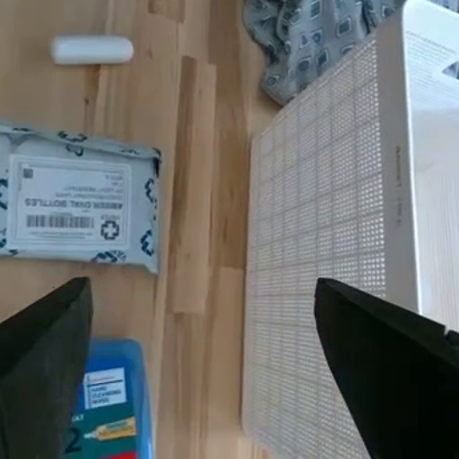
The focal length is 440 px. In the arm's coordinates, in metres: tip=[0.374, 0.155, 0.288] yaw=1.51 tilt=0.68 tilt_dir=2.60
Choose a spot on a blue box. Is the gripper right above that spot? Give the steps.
Blue box: pixel (112, 412)
Going straight down, the gripper lands at: (63, 314)
Error right in the image ≈ 0.038 m
Error up in the image ≈ -0.077 m
Image right, in the arm's axes = (cos(yaw), sin(yaw)) = (cos(1.51), sin(1.51)) = (0.061, 0.998)
Image up, in the arm's axes = (-sin(yaw), cos(yaw)) = (-0.998, 0.061)
Move = error right × image right + error up × image up = 0.038 × (0.061, 0.998) + (-0.077) × (-0.998, 0.061) = (0.079, 0.033) m
Target = tip + move = (0.374, 0.155) + (0.079, 0.033) = (0.453, 0.188) m
Length of the move = √(0.079² + 0.033²) = 0.086 m
Lined up (within 0.02 m)? 0.086 ≥ 0.02, so no
